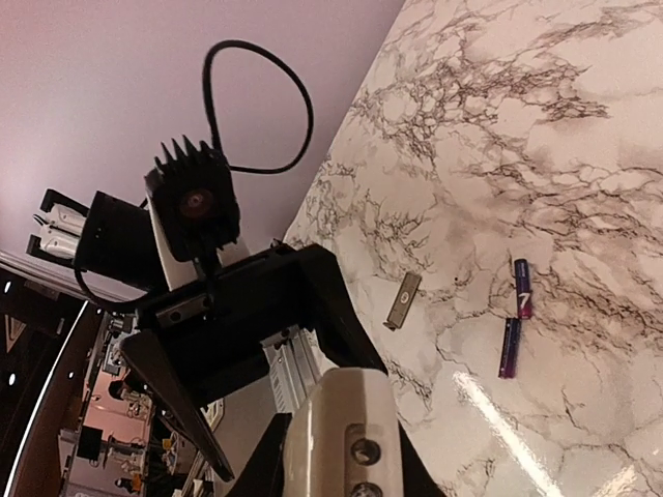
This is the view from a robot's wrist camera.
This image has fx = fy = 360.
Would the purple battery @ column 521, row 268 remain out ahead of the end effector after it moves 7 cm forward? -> Yes.
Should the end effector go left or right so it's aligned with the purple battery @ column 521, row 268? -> Right.
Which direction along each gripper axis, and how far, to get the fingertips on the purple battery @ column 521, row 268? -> Right by 13.9 cm, down by 2.8 cm, forward by 13.5 cm.
